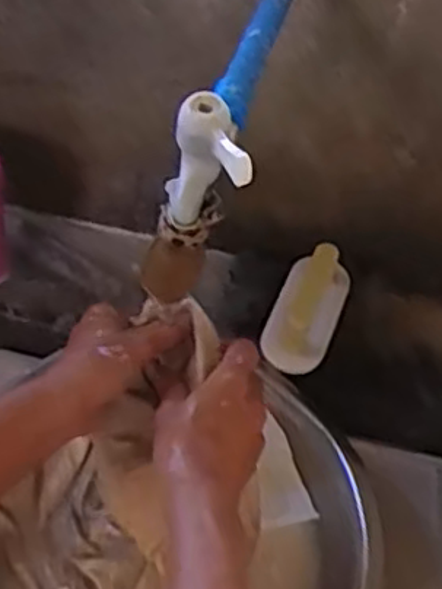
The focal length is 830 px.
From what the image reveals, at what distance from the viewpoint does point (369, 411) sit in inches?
31.01

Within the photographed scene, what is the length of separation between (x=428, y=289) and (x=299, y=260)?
0.420 ft

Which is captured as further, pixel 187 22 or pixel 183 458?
pixel 187 22

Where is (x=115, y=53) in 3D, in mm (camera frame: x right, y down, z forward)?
(-91, -210, 702)

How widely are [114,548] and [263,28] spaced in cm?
41.7

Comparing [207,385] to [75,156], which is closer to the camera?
[207,385]

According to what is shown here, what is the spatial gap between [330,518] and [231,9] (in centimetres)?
41.6

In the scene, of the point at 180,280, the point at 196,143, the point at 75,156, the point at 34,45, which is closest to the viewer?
the point at 196,143

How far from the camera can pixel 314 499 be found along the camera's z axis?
0.705 m

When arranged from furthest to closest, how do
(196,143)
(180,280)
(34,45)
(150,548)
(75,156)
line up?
(75,156)
(34,45)
(150,548)
(180,280)
(196,143)

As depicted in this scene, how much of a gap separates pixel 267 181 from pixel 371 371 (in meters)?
0.199

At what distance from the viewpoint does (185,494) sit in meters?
0.467

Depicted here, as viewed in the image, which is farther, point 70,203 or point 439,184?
point 70,203

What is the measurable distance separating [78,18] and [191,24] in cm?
9.9

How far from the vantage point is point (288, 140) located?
0.741 metres

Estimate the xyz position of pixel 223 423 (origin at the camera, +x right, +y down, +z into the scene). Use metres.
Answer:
(0.001, 0.074, 0.500)

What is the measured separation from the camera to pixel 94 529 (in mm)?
706

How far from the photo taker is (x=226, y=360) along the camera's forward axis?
53.4 cm

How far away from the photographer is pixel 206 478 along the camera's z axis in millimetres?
474

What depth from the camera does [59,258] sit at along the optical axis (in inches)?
33.52

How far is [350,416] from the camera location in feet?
2.566

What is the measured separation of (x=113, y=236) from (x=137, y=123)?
5.68 inches

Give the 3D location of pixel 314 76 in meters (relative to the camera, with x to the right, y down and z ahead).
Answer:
(0.077, -0.181, 0.681)
